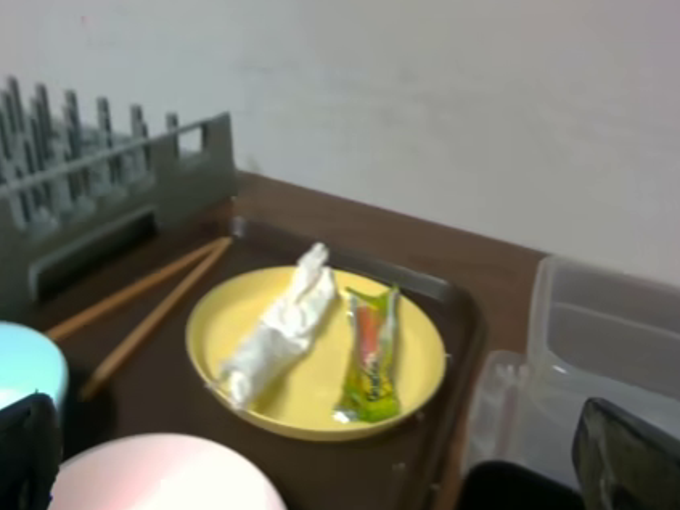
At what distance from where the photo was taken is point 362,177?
25.29 inches

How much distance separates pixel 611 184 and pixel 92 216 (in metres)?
0.499

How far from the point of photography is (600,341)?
0.357m

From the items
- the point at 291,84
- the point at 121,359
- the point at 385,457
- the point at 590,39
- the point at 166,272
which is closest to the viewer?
the point at 385,457

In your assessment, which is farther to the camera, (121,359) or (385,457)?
(121,359)

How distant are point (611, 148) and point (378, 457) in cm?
39.6

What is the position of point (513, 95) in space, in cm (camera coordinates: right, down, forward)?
(17.7, -16.3, 54.3)

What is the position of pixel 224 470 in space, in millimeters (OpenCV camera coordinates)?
(-56, 104, 249)

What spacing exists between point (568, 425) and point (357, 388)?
131mm

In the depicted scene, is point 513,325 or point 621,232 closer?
point 513,325

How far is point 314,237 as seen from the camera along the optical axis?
0.557 meters

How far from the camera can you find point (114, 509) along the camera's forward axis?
0.807 ft

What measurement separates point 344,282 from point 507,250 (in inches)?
8.95

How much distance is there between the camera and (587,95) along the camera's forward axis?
20.41 inches

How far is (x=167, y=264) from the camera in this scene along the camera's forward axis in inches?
18.56

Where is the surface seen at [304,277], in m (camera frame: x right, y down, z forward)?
(-0.029, 0.018, 0.427)

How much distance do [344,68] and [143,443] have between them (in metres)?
0.480

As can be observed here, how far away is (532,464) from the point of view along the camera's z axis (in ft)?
0.961

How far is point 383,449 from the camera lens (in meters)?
0.321

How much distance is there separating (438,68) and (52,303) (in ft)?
1.442

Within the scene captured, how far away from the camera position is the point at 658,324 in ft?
1.125

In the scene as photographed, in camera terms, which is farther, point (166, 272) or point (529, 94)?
point (529, 94)

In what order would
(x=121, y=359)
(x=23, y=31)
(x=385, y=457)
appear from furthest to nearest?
(x=23, y=31) → (x=121, y=359) → (x=385, y=457)
